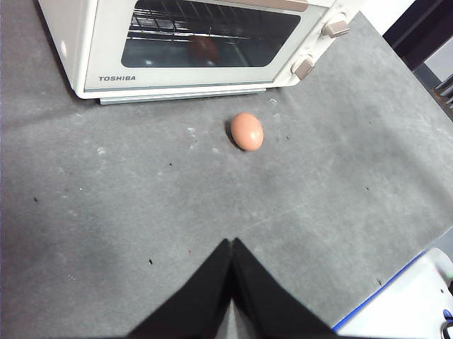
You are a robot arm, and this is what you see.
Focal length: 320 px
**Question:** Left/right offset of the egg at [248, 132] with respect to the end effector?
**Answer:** Right 2.1 centimeters

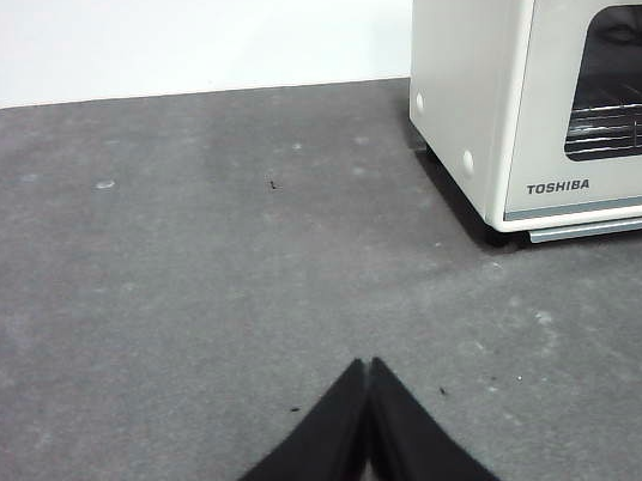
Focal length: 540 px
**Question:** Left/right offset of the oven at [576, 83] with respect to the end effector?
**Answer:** Right 11.4 centimeters

